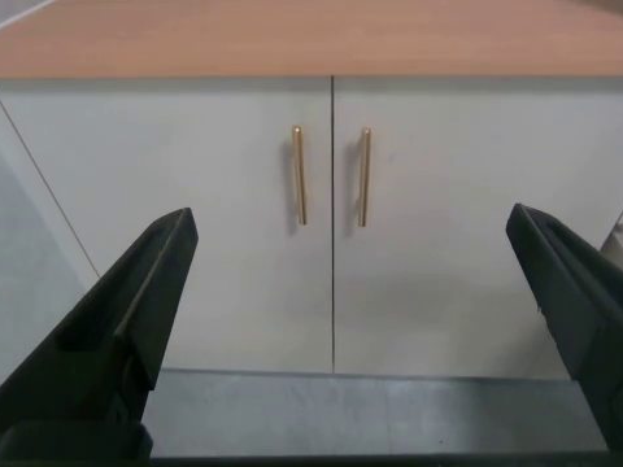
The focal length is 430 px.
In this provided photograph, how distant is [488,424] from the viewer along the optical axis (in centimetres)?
98.8

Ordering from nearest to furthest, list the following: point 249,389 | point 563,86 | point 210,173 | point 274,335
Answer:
point 563,86, point 210,173, point 274,335, point 249,389

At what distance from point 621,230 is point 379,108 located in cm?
44.9

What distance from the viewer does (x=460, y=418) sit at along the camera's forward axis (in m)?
1.01

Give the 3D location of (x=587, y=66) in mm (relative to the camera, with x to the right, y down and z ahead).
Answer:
(303, -183, 457)

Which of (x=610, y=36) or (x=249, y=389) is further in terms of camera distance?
(x=249, y=389)

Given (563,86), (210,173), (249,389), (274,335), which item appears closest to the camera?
(563,86)

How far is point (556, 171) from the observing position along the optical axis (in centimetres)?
56.3

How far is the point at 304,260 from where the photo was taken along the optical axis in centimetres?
71.5

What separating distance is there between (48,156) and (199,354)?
52.0 cm

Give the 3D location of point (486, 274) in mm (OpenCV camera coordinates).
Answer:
(297, 70, 716)

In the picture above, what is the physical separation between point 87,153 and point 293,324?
476 mm

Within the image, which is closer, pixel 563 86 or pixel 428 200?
pixel 563 86

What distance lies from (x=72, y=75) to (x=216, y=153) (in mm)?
185

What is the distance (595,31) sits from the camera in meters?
0.54

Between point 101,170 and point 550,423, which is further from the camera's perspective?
point 550,423

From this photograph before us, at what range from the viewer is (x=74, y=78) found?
510 mm

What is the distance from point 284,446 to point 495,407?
0.52 meters

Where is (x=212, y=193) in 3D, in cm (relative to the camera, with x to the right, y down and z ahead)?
(-14.4, -5.8, 62.5)

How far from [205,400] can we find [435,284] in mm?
683

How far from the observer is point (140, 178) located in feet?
2.01

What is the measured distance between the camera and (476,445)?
0.94 meters

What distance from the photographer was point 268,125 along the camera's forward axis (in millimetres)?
542
